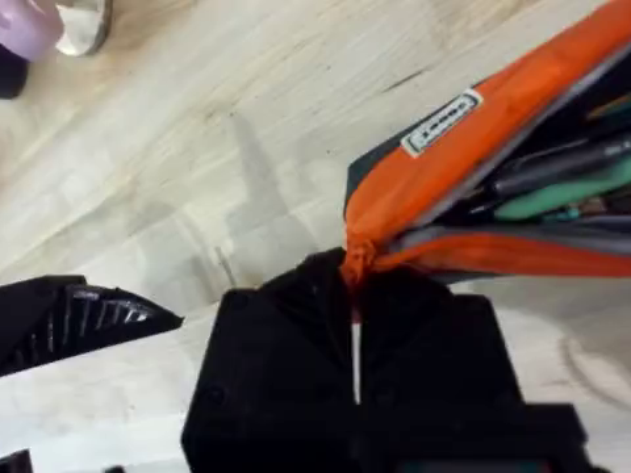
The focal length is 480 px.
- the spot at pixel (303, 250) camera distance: 0.37 m
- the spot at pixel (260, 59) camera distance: 0.36 m
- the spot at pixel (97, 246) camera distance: 0.53 m
